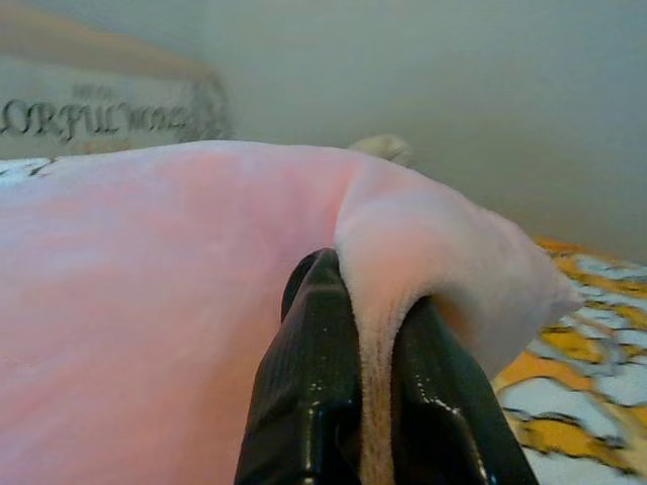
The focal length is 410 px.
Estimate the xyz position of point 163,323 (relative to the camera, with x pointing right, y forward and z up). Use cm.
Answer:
(-3.7, 9.7, -2.0)

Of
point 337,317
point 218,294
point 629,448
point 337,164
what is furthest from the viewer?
point 629,448

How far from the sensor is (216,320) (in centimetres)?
9.8

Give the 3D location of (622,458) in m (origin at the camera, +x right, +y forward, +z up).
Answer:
(0.343, 0.471, -0.248)

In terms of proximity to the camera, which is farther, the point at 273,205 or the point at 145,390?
the point at 273,205

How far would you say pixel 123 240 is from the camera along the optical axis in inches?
4.62

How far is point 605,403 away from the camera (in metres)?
0.570

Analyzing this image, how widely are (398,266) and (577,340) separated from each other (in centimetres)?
82.8

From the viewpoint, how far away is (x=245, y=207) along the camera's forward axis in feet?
0.424

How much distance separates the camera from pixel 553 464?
0.450 metres

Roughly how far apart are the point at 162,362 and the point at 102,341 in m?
0.015

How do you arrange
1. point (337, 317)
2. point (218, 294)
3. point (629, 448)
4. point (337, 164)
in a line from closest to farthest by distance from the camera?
point (337, 317) → point (218, 294) → point (337, 164) → point (629, 448)

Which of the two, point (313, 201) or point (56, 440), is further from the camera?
point (313, 201)

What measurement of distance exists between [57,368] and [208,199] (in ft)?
0.207

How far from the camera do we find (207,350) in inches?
3.60

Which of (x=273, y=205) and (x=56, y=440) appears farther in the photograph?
(x=273, y=205)

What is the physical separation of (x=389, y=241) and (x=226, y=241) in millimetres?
60

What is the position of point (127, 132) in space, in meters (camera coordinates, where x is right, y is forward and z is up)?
(-0.476, 1.017, 0.265)

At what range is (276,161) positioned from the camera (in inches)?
5.64

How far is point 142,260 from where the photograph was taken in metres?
0.112

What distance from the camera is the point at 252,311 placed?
10.1 centimetres

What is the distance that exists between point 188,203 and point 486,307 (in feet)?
0.304
